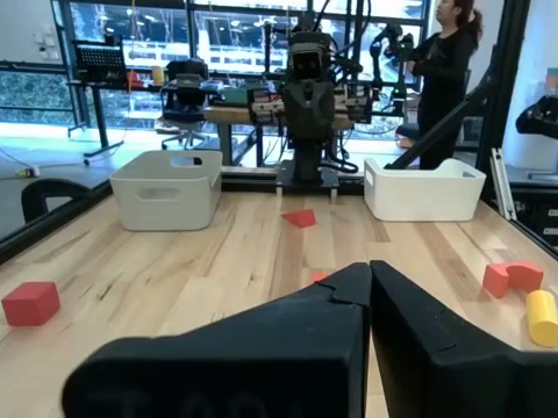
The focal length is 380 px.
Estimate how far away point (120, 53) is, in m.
3.74
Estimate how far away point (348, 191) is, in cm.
77.5
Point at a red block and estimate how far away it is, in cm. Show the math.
Location: (30, 303)
Edge pixels: (30, 282), (30, 325)
Span in pixels = 325 - 282 = 43 px
Real span ≈ 4.1 cm
Depth = focal length · real span / span in pixels = 380 · 4.1 / 43 = 36.2 cm
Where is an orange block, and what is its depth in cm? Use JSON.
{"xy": [301, 218], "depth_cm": 63.6}
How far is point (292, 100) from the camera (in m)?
0.55
